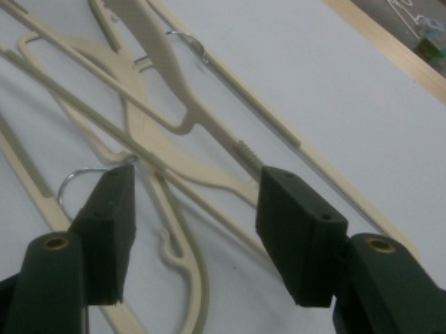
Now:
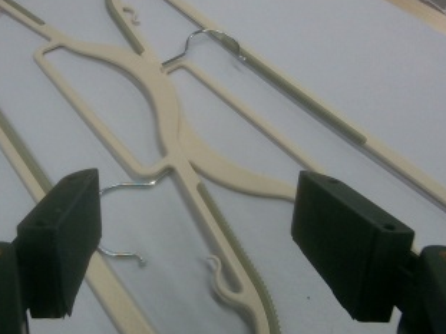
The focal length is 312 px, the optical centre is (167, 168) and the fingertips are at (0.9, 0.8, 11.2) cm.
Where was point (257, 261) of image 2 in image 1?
[198, 235]
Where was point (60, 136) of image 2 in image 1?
[41, 123]
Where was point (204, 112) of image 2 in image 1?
[167, 109]
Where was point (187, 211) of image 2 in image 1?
[145, 193]
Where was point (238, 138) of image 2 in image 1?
[195, 134]
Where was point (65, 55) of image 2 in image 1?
[46, 45]
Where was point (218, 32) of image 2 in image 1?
[187, 35]
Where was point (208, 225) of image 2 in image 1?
[162, 205]
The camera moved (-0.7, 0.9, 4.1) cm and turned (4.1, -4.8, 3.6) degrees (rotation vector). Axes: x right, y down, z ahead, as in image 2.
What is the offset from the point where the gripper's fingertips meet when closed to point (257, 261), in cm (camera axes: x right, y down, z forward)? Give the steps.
Match in image 1: (198, 235)
Lens distortion: small
With the camera's turn undone = (198, 235) rotated by (-4.1, 4.8, -3.6) degrees = (231, 257)
Disparity in x = 231 - 257 = -26 px
Pixels from centre = 231 - 167 = 64 px
Depth = (focal length · move right - pixels from centre · move ahead) / disparity = (312 · (-0.7) - 64 · 4.1) / (-26) = (-218.4 - 262.4) / (-26) = -480.8 / (-26) = 18.5 cm
Right of the camera = (x - centre x) · depth / focal length = (257 - 167) · 18.5 / 312 = 5.3 cm
Down from the camera = (y - centre y) · depth / focal length = (261 - 168) · 18.5 / 312 = 5.5 cm
From the fingertips = (right, down, depth) - fingertips = (5.3, 5.5, 18.5) - (0.9, 0.8, 11.2) = (4.4, 4.7, 7.3) cm
Between the fingers? no
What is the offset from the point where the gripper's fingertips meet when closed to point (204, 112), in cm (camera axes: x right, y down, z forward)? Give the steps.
Match in image 1: (167, 109)
Lens distortion: small
With the camera's turn undone = (167, 109) rotated by (-4.1, 4.8, -3.6) degrees = (190, 131)
Disparity in y = 131 - 112 = 19 px
Pixels from centre = 131 - 168 = -37 px
Depth = (focal length · move down - pixels from centre · move ahead) / disparity = (312 · 0.9 - (-37) · 4.1) / 19 = (280.8 - (-151.7)) / 19 = 432.5 / 19 = 22.8 cm
Right of the camera = (x - centre x) · depth / focal length = (204 - 167) · 22.8 / 312 = 2.7 cm
Down from the camera = (y - centre y) · depth / focal length = (112 - 168) · 22.8 / 312 = -4.1 cm
From the fingertips = (right, down, depth) - fingertips = (2.7, -4.1, 22.8) - (0.9, 0.8, 11.2) = (1.8, -4.9, 11.6) cm
Between the fingers? no
